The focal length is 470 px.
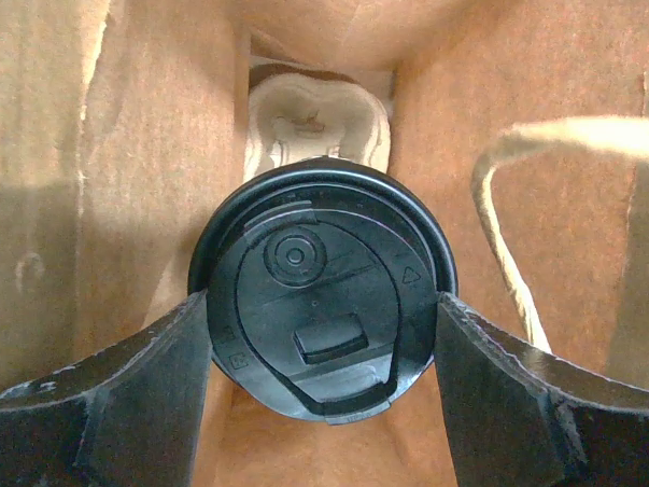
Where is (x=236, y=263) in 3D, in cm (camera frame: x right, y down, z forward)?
(-2.6, 0.6, 13.6)

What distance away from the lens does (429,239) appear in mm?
142

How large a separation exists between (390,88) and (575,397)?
31.3 cm

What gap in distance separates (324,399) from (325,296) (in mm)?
35

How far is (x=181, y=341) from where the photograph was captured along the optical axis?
0.11m

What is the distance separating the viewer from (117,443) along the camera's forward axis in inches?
3.05

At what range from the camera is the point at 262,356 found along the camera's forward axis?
0.14 meters

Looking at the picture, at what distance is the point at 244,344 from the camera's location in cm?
14.3

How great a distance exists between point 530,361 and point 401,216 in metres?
0.06

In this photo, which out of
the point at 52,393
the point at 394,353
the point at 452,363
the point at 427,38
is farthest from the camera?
the point at 427,38

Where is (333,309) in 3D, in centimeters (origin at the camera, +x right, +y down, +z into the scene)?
(0.3, 2.0, 14.1)

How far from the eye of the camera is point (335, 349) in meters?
0.14

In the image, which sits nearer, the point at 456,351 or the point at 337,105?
the point at 456,351

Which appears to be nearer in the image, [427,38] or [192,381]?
[192,381]

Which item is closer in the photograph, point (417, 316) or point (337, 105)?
point (417, 316)

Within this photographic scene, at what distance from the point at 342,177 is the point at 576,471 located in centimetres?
9.5

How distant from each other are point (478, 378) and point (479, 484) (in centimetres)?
2.3

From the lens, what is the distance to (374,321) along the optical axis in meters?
0.14

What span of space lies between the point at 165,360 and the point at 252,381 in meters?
0.05

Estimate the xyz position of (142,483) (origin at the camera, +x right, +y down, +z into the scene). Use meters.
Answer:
(-0.035, 0.046, 0.088)

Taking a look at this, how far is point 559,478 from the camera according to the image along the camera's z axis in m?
0.07

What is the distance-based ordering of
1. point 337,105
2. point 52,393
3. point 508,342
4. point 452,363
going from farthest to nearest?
1. point 337,105
2. point 452,363
3. point 508,342
4. point 52,393

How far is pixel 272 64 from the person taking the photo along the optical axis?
0.34 meters
